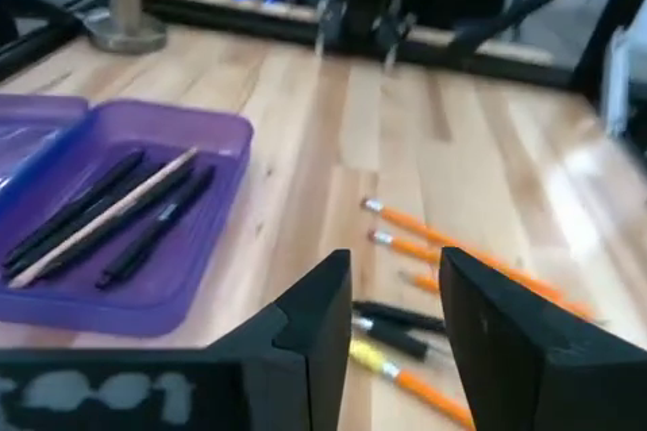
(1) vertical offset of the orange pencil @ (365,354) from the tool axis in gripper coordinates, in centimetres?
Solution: Move 12.7 cm down.
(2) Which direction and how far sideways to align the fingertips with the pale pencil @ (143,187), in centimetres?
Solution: Just about 18.2 cm to the left.
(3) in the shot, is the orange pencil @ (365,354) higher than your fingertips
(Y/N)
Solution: N.
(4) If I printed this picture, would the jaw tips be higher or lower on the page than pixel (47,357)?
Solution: In the picture, the jaw tips appear higher than pixel (47,357).
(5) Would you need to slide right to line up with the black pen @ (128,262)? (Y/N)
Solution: N
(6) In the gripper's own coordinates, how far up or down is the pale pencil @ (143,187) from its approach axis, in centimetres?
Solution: It's 5.8 cm down in the gripper's frame.
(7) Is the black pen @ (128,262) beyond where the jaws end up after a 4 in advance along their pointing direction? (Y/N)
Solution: Y
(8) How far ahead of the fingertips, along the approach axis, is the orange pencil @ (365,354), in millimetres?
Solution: Looks like 119 mm.
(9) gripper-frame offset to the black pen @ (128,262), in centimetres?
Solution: It's 16.2 cm to the left, 8.5 cm down and 15.4 cm forward in the gripper's frame.
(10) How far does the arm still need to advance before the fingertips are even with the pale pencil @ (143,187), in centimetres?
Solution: 22.8 cm ahead.
